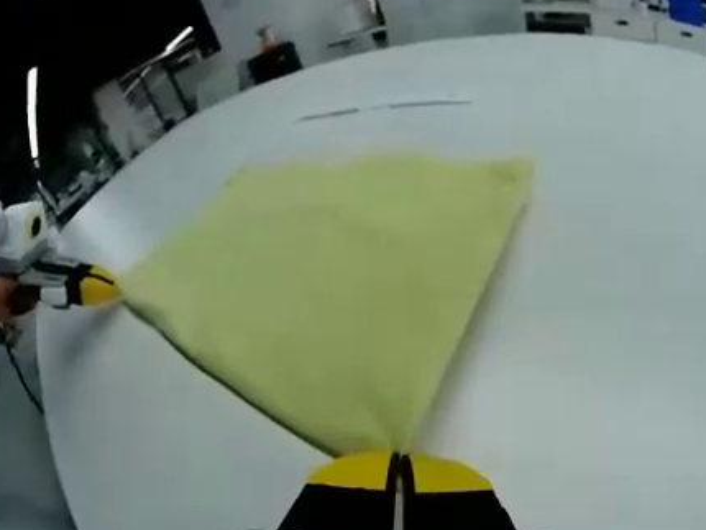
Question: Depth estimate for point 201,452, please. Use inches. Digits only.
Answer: 6.2

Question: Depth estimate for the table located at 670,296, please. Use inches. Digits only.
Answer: 4.4

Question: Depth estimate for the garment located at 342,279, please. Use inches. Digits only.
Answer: 7.5

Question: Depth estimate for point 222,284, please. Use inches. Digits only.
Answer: 9.4

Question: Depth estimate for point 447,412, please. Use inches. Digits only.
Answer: 5.0

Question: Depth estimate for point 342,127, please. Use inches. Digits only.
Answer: 17.0

